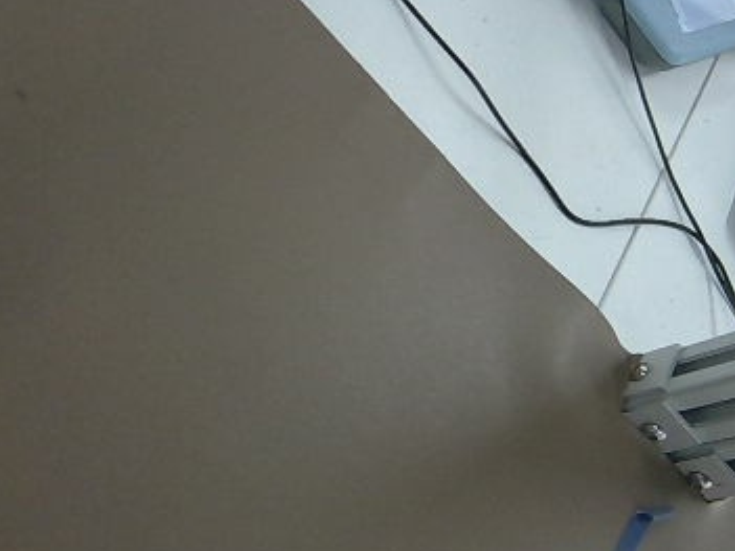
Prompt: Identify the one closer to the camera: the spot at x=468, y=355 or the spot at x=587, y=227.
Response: The spot at x=468, y=355

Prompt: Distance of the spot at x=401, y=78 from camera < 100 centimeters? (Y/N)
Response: Y

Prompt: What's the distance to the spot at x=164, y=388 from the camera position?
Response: 30.2 centimeters

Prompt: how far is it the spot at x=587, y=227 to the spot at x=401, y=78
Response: 15.4 centimeters

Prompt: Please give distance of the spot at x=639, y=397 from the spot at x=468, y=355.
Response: 8.4 centimeters

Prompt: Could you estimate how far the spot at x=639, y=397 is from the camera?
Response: 40.5 centimeters

